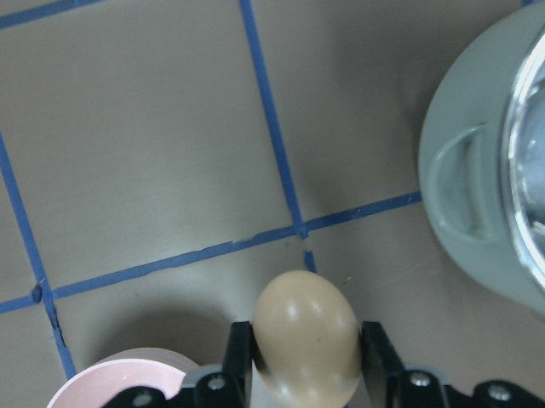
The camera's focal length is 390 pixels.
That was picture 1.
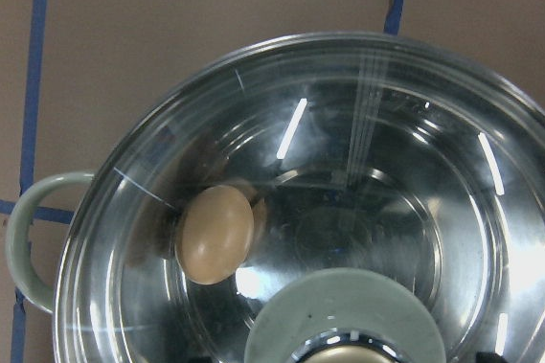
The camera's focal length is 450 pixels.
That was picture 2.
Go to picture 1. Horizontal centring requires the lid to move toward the left.
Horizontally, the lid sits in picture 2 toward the right.
